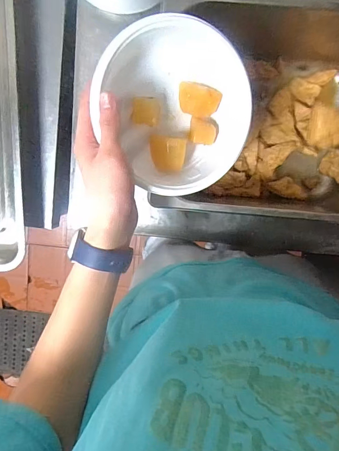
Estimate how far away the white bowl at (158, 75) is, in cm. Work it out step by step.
Endpoints: (170, 12), (170, 196)
Physical span ≈ 20.0 cm
Span in pixels = 196 - 12 = 184 px
Focal length ≈ 340 px
Depth = focal length × physical span / span in pixels = 340 × 20.0 / 184 = 37.0 cm
